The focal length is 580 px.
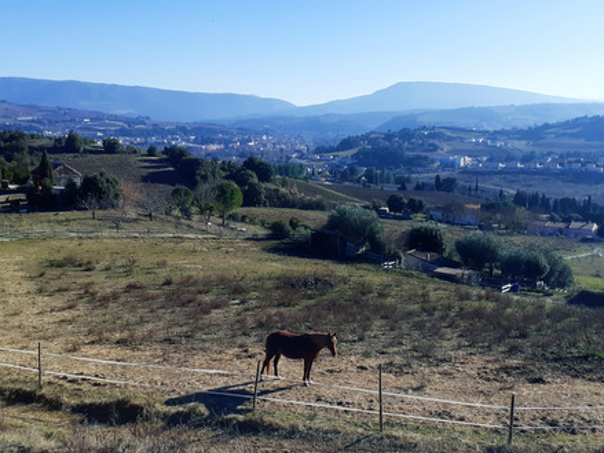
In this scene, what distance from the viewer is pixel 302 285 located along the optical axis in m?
26.7

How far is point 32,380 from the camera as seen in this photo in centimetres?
1301

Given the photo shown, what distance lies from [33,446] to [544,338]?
15146mm

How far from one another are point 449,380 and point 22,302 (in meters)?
16.3

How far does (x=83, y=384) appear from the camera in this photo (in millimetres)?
12719

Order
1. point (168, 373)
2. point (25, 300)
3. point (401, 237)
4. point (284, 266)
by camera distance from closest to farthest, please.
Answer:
point (168, 373) → point (25, 300) → point (284, 266) → point (401, 237)

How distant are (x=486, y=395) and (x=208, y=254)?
26.5m

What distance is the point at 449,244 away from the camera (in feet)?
165

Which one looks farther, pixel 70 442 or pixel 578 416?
pixel 578 416

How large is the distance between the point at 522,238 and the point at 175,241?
48.2m

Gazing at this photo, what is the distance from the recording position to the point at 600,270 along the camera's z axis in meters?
55.0

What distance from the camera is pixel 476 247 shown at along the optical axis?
140 ft

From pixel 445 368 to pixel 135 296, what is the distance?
13.4m

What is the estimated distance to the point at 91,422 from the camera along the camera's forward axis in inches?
430

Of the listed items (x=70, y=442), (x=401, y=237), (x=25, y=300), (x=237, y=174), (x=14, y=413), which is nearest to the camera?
(x=70, y=442)

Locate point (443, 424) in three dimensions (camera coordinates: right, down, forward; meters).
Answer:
(2.75, 3.84, 11.00)

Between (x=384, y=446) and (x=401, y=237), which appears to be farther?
(x=401, y=237)

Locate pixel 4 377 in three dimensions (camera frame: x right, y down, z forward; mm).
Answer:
(-6855, 3497, 13193)

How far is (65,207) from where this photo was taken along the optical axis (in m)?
53.2

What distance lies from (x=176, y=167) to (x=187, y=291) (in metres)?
56.0

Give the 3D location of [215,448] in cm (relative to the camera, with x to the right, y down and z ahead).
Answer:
(-148, 379, 970)

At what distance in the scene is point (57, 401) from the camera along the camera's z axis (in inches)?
461

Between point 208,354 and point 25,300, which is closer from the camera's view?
point 208,354
